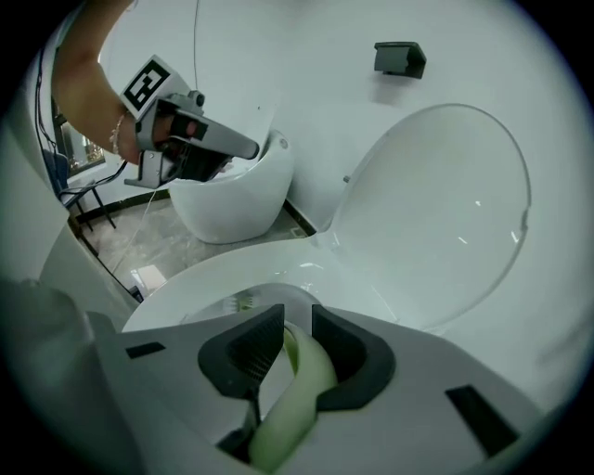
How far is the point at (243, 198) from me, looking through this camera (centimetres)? 61.7cm
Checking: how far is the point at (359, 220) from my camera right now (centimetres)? 30.4cm
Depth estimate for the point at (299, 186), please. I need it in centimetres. 99.7cm
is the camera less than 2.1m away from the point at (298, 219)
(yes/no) yes
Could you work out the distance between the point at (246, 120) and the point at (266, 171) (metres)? 0.502m
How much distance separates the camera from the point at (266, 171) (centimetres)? 60.2cm
